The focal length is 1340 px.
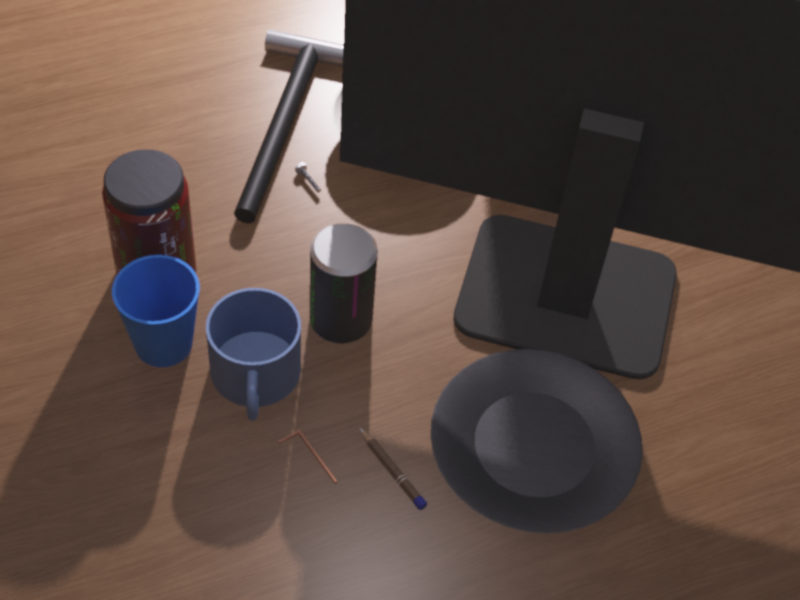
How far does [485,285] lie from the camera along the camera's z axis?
4.684ft

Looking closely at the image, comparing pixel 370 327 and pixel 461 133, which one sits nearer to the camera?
pixel 461 133

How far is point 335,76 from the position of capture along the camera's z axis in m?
1.617

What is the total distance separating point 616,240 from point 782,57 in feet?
1.335

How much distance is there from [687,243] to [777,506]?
0.884 ft

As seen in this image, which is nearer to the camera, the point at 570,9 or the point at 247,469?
the point at 570,9

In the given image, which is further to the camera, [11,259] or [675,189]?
[11,259]

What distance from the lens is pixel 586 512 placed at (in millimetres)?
1268

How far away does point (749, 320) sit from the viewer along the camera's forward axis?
56.42 inches

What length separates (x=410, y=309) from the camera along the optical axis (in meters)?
1.415

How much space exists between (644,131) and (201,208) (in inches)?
20.32

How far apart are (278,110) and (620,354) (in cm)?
48.6

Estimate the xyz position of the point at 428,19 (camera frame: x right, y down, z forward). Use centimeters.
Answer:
(2.5, -24.7, 118.3)

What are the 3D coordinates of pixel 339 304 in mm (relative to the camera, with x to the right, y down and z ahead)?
(-60, 4, 1324)

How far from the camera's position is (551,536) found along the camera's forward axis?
126.6 centimetres

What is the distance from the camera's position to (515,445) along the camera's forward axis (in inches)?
51.91

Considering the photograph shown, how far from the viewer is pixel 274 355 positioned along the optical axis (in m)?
1.365

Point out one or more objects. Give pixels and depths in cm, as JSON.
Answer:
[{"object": "hex key", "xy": [312, 450], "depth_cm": 130.2}, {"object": "mug", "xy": [254, 339], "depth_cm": 137.6}]
